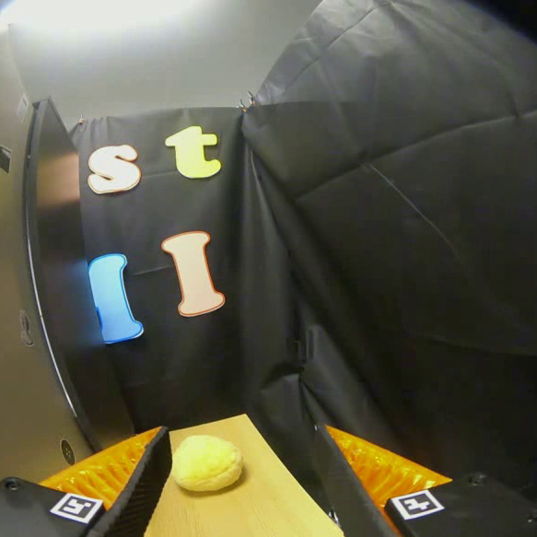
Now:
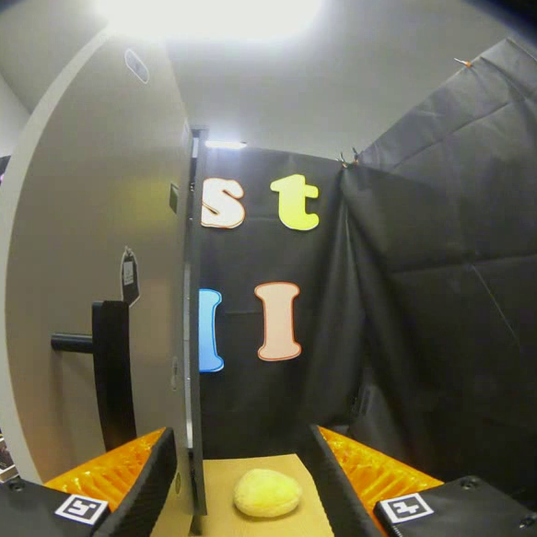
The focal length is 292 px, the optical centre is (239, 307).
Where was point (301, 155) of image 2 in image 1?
[196, 108]
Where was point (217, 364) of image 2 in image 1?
[136, 329]
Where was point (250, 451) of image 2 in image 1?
[194, 419]
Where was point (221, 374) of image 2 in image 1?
[143, 340]
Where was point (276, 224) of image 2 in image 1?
[175, 177]
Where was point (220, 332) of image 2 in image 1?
[132, 296]
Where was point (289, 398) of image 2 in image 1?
[225, 354]
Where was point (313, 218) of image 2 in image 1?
[215, 164]
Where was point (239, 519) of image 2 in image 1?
[182, 496]
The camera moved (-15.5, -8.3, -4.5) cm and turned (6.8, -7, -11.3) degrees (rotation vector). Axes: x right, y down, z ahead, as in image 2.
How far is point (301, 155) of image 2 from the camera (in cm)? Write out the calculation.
Same point in image 1: (196, 108)
Lens distortion: too large to triangulate
Depth by eye ≈ 110.0 cm
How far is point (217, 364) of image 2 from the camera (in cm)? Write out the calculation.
Same point in image 1: (136, 329)
Lens distortion: too large to triangulate
Depth by eye ≈ 91.2 cm
